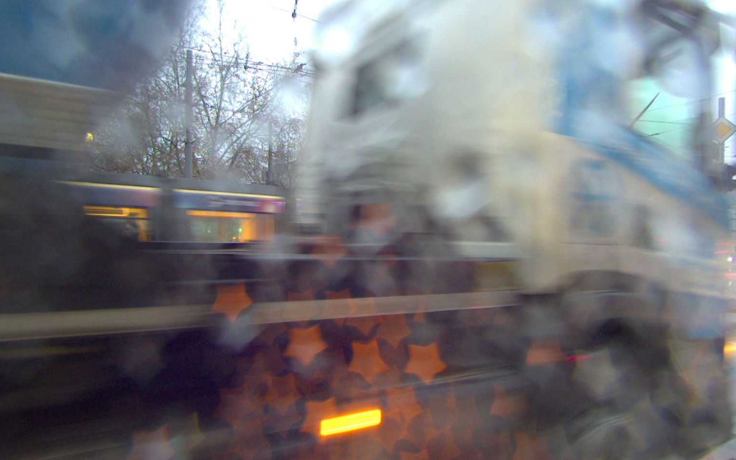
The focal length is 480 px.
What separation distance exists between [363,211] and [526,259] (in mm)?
862

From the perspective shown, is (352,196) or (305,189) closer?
(352,196)

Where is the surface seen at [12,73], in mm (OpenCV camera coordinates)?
(-1115, -472, 1466)

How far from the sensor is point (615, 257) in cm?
211

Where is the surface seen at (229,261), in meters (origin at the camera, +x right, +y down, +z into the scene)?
(-0.50, 0.11, 1.71)

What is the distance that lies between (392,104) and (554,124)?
2.28ft

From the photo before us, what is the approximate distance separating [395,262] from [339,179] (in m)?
0.67

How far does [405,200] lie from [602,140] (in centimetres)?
87

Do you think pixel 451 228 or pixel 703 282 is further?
pixel 703 282

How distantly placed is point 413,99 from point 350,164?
0.54 m

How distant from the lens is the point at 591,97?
2078mm

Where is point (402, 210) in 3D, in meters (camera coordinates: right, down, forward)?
(0.15, -0.08, 2.05)

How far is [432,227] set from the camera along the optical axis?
1.91 meters

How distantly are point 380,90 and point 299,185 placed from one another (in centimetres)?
92

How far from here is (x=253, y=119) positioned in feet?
11.9

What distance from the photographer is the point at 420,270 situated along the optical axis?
2006mm

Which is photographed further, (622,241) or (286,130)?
(286,130)

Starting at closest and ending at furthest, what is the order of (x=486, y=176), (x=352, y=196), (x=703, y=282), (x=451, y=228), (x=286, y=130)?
(x=486, y=176)
(x=451, y=228)
(x=352, y=196)
(x=703, y=282)
(x=286, y=130)

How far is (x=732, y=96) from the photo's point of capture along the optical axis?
7.53ft

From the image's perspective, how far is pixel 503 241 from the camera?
1685 millimetres

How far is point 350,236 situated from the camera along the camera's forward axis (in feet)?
7.90

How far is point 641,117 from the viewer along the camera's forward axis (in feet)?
6.89

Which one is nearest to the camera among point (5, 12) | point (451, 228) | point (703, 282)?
point (5, 12)
